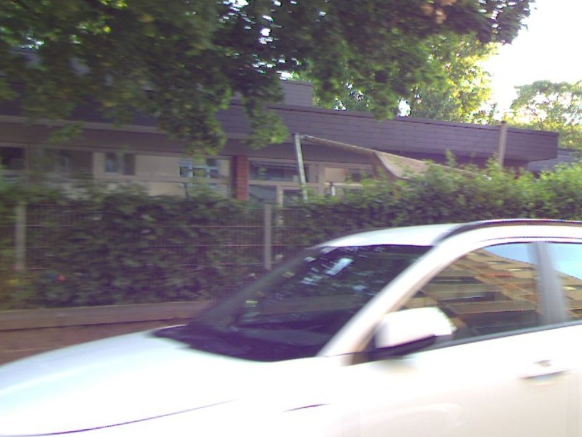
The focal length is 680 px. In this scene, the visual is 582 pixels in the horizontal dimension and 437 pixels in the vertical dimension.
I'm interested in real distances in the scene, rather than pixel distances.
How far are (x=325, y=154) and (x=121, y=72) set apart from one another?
8.73 m

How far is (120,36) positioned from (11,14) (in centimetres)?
130

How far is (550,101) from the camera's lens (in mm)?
51088

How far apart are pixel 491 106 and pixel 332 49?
52146 millimetres

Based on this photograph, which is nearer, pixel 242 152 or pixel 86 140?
pixel 86 140

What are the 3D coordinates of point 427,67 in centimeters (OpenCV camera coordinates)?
(210, -223, 1028)

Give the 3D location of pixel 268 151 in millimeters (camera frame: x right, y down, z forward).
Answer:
(-463, -1459, 15674)

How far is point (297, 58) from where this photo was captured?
33.6 feet

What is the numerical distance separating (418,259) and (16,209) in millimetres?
5222

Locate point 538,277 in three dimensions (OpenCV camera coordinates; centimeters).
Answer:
(117, 27, 311)

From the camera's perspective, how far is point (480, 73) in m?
56.7

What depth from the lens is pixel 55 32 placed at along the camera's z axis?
8.08 meters

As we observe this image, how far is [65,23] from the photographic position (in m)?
7.96

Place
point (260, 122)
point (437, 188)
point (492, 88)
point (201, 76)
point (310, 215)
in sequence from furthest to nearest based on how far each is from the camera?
point (492, 88)
point (260, 122)
point (201, 76)
point (437, 188)
point (310, 215)

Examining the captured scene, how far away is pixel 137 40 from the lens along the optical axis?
30.8ft

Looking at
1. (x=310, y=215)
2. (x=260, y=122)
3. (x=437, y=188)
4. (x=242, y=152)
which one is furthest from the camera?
(x=242, y=152)

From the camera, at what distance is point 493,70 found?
5649 centimetres

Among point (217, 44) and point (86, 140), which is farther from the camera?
point (86, 140)

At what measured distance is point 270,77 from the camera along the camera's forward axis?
33.8ft

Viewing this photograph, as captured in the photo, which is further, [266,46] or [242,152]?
[242,152]

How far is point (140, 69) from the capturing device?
8.01 meters

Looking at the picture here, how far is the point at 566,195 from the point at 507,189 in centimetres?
112

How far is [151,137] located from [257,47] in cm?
512
